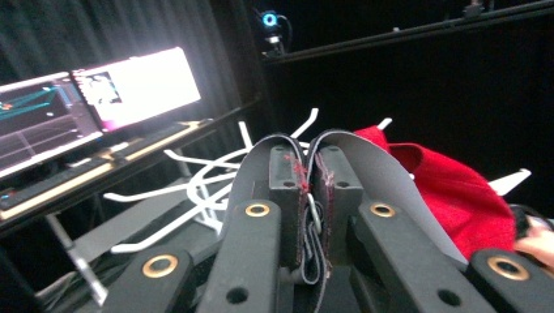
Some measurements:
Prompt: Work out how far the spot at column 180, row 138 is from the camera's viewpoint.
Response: Seen from the camera, the spot at column 180, row 138 lies at a depth of 1.30 meters.

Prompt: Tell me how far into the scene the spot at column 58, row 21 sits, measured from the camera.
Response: From where the picture was taken, the spot at column 58, row 21 is about 1.67 meters away.

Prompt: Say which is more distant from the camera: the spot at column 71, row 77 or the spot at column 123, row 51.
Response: Seen from the camera, of the spot at column 71, row 77 and the spot at column 123, row 51 the further one is the spot at column 123, row 51.

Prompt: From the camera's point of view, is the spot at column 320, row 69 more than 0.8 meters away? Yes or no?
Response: yes

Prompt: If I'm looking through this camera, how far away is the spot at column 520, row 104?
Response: The depth of the spot at column 520, row 104 is 1.07 meters.

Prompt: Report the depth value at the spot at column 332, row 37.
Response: Looking through the camera, the spot at column 332, row 37 is about 1.41 meters away.

